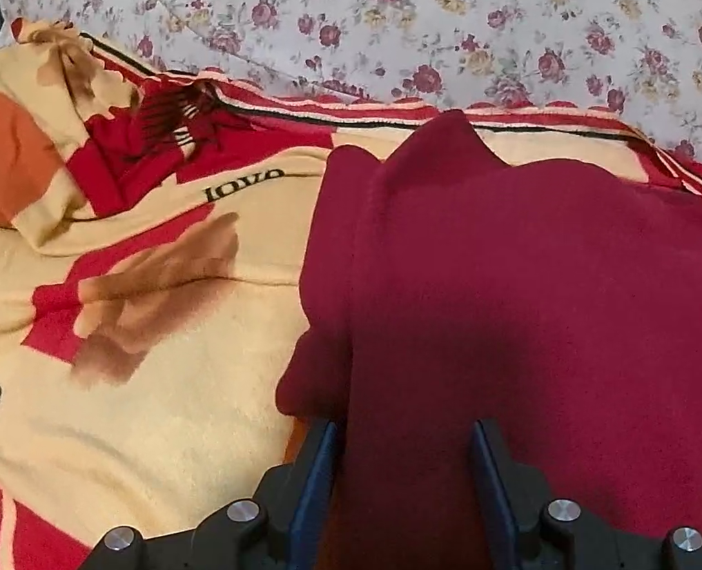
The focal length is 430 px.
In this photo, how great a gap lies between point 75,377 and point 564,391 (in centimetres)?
20.3

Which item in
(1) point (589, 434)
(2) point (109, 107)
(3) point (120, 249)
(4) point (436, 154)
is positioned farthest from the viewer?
(2) point (109, 107)

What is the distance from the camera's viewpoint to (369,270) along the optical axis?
0.158 metres

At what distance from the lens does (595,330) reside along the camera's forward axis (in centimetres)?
13.2

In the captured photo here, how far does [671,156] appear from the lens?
297mm

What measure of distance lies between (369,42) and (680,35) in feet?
0.995

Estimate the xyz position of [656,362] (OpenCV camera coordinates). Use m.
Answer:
(0.108, 0.026, 0.121)

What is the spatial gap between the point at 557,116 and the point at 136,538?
0.383 metres

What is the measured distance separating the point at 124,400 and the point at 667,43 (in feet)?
1.609

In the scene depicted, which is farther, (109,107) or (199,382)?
(109,107)

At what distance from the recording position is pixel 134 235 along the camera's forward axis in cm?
25.1

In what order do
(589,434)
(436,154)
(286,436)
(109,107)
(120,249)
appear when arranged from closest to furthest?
(589,434) < (286,436) < (436,154) < (120,249) < (109,107)

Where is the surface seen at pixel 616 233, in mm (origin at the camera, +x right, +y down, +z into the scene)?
(119, -26, 165)

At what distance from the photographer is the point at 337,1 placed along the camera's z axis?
317mm

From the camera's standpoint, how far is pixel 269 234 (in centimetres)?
22.0

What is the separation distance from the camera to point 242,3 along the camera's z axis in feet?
1.066

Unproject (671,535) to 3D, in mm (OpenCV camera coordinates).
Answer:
(60, 47, 53)

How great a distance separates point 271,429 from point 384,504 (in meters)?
0.051

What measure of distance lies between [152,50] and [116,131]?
12.8 centimetres

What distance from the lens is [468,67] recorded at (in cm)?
31.5

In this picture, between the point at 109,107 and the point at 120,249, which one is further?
the point at 109,107

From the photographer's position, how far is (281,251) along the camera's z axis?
0.693 ft

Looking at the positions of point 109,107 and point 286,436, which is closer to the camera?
point 286,436
